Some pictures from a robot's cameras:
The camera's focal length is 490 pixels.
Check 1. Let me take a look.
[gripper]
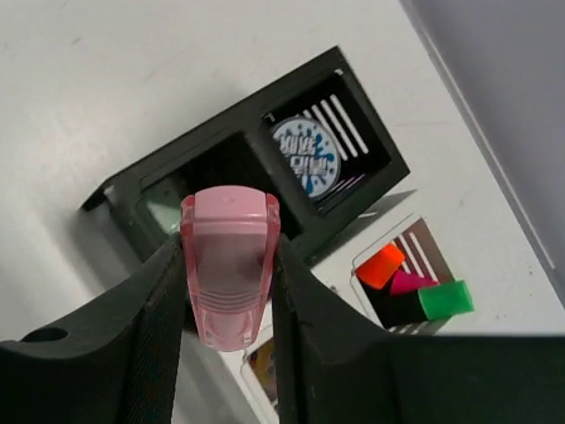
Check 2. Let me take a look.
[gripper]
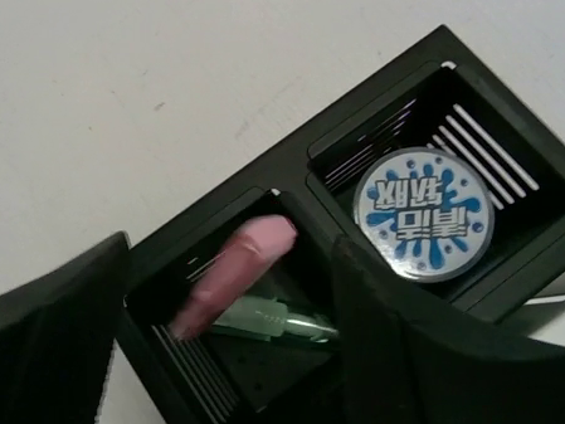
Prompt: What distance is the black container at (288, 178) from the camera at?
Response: 0.200 m.

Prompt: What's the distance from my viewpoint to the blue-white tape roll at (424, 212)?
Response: 0.230 m.

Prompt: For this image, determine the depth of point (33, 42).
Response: 0.370 m.

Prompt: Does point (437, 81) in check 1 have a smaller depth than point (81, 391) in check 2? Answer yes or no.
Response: No.

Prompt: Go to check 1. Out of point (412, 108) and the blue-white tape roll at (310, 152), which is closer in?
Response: The blue-white tape roll at (310, 152).

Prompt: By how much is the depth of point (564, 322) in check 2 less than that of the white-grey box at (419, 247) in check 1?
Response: 0.193 m.

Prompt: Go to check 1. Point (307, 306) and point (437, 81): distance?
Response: 0.541 m.

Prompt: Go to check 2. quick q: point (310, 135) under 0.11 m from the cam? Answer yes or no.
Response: No.

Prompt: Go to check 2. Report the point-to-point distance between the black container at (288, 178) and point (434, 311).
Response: 0.114 m.

